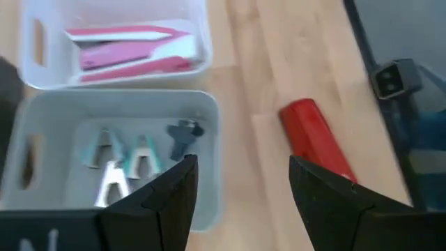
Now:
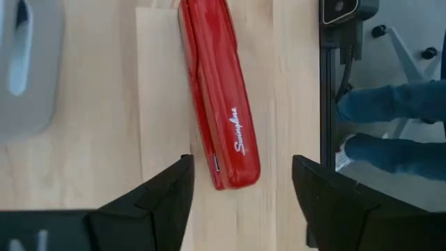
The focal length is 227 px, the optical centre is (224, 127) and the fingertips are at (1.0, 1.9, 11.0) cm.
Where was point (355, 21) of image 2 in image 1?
[408, 95]
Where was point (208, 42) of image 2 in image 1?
[314, 135]
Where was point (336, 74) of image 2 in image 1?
[402, 131]
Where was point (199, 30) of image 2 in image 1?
[306, 127]
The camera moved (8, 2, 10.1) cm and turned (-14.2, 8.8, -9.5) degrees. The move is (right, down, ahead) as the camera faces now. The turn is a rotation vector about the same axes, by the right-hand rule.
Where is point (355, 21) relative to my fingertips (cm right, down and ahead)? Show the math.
Match in image 1: (408, 95)
Lens distortion: small
Corrected for the turn = (408, 95) rotated by (14.2, -8.8, 9.5) degrees = (370, 69)
Disparity in y = 69 - 21 = 48 px
Pixels from centre = 69 - 127 = -58 px
Depth = (focal length × move down - pixels from centre × move ahead) / disparity = (227 × 2 - (-58) × 10.1) / 48 = (454 - (-585.8)) / 48 = 1039.8 / 48 = 21.7 cm
Right of the camera ≈ 12.7 cm
Down from the camera ≈ -10.3 cm
From the fingertips = (right, down, depth) - fingertips = (12.7, -10.3, 21.7) - (1.0, 1.9, 11.0) = (11.7, -12.2, 10.7) cm
Between the fingers? no
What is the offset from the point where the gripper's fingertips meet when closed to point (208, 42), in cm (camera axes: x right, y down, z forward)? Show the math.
Match in image 1: (314, 135)
Lens distortion: small
Corrected for the turn = (314, 135) rotated by (14.2, -8.8, 9.5) degrees = (279, 91)
Disparity in x = 279 - 208 = 71 px
Pixels from centre = 279 - 224 = 55 px
Depth = (focal length × move right - pixels from centre × move ahead) / disparity = (227 × 8 - 55 × 10.1) / 71 = (1816 - 555.5) / 71 = 1260.5 / 71 = 17.8 cm
Right of the camera = (x - centre x) × depth / focal length = (208 - 224) × 17.8 / 227 = -1.3 cm
Down from the camera = (y - centre y) × depth / focal length = (42 - 127) × 17.8 / 227 = -6.7 cm
From the fingertips = (right, down, depth) - fingertips = (-1.3, -6.7, 17.8) - (1.0, 1.9, 11.0) = (-2.3, -8.6, 6.8) cm
Between the fingers? no
